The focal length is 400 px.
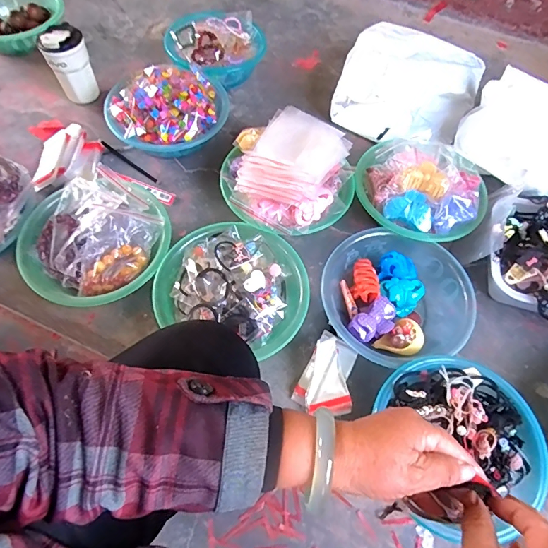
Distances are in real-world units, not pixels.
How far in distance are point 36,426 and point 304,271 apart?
458 millimetres

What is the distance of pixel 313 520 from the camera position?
690mm

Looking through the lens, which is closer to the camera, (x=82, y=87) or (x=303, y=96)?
(x=82, y=87)

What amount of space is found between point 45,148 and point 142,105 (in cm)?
23.8

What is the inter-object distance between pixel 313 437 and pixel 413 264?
478mm

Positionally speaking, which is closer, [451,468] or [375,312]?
[451,468]

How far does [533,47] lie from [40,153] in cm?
127.4

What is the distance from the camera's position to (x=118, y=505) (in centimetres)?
27.0

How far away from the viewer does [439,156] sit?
744 mm

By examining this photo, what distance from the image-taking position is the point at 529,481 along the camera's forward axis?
20.19 inches

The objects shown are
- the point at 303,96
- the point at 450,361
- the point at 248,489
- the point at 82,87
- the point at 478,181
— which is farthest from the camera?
the point at 303,96

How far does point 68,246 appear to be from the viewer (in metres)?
0.637

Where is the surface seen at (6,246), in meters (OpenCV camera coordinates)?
(-0.440, -0.045, 0.650)

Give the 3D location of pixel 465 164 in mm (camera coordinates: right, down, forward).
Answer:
(354, -202, 734)

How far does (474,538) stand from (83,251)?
0.613m

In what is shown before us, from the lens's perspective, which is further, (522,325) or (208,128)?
(208,128)

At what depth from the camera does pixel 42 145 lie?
824 millimetres

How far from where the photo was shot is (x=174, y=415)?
27.9cm

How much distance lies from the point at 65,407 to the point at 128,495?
2.94 inches

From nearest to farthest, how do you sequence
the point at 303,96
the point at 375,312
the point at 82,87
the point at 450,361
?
the point at 450,361
the point at 375,312
the point at 82,87
the point at 303,96

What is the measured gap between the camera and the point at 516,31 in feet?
3.529

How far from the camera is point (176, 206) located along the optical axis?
77.6 centimetres

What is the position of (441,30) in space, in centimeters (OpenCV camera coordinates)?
(45.8, -66.7, 108.3)
